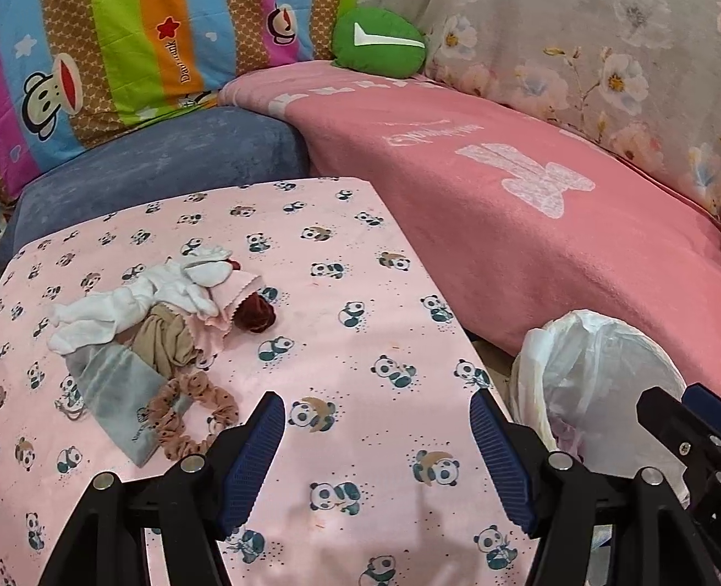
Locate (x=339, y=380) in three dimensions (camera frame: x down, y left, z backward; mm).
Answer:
(71, 17, -267)

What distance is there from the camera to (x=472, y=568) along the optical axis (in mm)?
164

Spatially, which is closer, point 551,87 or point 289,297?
point 289,297

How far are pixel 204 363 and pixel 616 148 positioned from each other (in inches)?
43.76

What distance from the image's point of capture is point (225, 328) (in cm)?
26.0

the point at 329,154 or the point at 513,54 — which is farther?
the point at 513,54

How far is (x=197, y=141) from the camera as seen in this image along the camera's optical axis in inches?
26.27

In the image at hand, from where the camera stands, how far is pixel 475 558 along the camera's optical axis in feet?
0.55

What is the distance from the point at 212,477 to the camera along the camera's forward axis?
2.79 inches

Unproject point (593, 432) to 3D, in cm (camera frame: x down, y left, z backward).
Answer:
(20.6, -34.4, -38.4)

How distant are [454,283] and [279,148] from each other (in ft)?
1.67

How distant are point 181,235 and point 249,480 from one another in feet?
1.26

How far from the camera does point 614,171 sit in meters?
0.62

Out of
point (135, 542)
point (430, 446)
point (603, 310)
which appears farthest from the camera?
point (603, 310)

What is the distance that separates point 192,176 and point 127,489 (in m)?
0.68

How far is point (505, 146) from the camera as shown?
59.6 cm

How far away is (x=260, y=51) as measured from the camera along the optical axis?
2.778 ft

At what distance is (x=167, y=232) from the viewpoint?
388mm

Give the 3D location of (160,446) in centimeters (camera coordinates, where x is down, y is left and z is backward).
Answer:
(11.6, 15.7, -20.9)

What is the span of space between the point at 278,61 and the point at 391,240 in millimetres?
938

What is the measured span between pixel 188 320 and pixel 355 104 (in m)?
0.65

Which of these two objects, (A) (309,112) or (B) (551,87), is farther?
(B) (551,87)

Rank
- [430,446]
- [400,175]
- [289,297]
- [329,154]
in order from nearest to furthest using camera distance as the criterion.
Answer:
1. [430,446]
2. [289,297]
3. [400,175]
4. [329,154]
